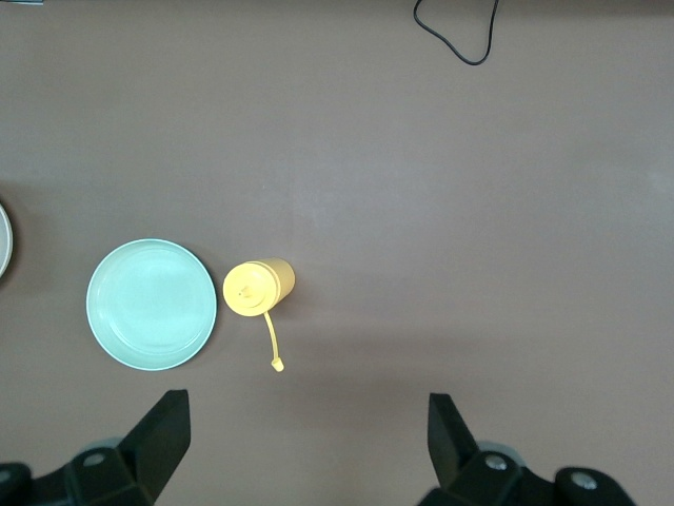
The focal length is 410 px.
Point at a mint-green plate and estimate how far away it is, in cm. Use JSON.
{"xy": [151, 295], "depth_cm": 62.5}
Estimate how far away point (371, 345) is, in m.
0.626
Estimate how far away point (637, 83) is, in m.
0.615
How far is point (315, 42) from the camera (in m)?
0.623
